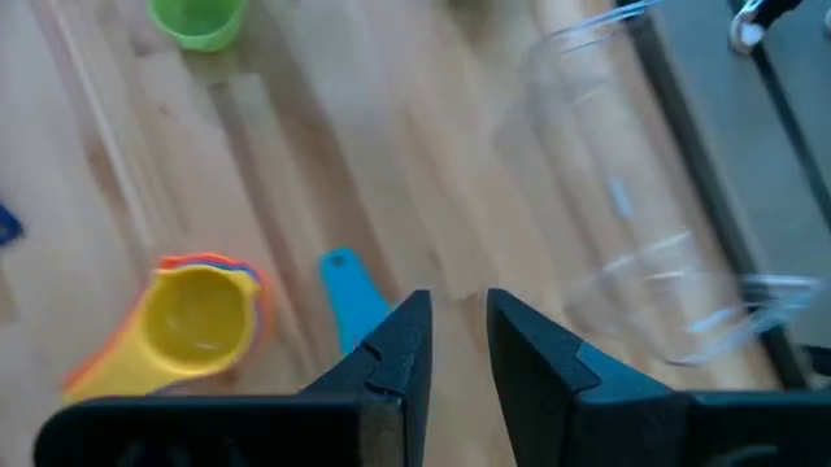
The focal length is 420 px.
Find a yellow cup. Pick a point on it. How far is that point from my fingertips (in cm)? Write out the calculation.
Where the fingertips would meet: at (465, 306), depth ≈ 10.9 cm
Yellow cup: at (186, 336), depth ≈ 30.2 cm
Forward = object depth - fingertip depth = 30.2 - 10.9 = 19.3 cm
Right of the fingertips ≈ -18.4 cm
Down from the fingertips ≈ 5.5 cm
Distance = √(forward² + right² + down²) = √(19.3² + (-18.4)² + 5.5²) = 27.2 cm
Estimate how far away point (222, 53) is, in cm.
35.9
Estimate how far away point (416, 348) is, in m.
0.072
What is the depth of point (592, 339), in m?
0.392
